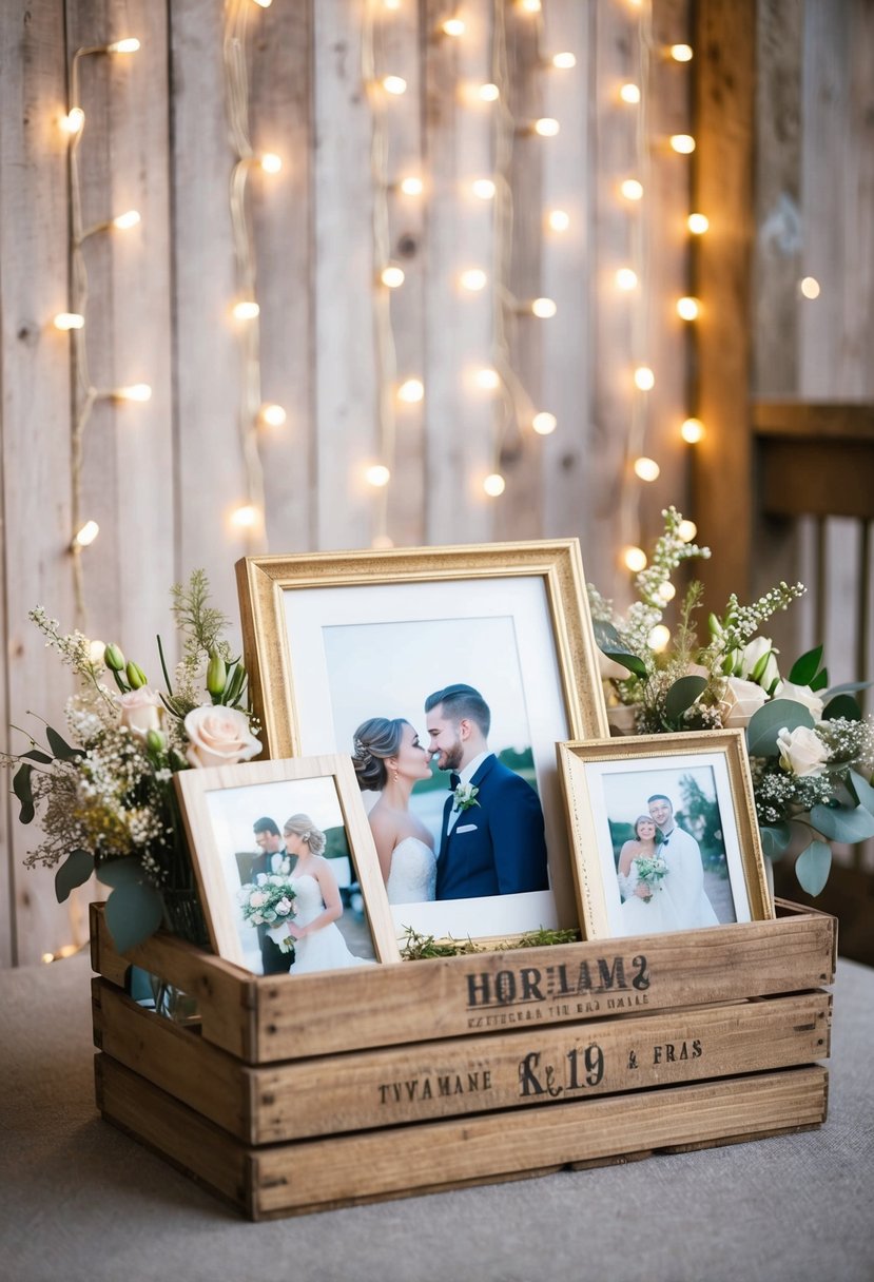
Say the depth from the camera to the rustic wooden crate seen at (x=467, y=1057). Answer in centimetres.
162.2

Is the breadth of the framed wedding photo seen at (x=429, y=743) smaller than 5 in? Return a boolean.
false

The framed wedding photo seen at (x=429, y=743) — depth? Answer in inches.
69.4

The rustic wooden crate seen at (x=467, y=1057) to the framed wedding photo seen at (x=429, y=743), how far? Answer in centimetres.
26.4

